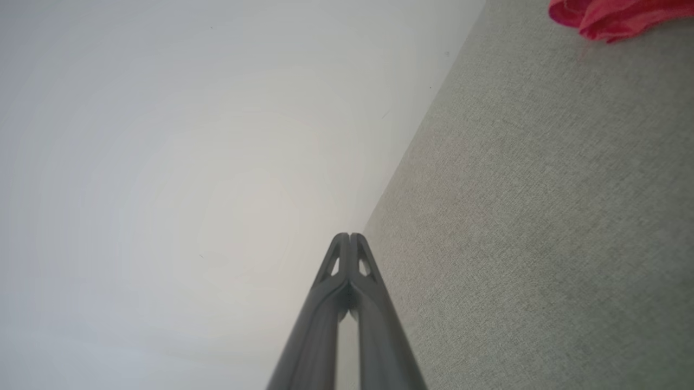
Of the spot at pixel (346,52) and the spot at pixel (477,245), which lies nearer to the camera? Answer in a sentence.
Of the spot at pixel (346,52) and the spot at pixel (477,245), nearest the camera position is the spot at pixel (477,245).
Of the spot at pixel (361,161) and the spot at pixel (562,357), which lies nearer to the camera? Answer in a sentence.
Of the spot at pixel (361,161) and the spot at pixel (562,357), nearest the camera position is the spot at pixel (562,357).
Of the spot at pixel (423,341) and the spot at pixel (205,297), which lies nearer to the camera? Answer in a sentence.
Of the spot at pixel (423,341) and the spot at pixel (205,297), nearest the camera position is the spot at pixel (423,341).
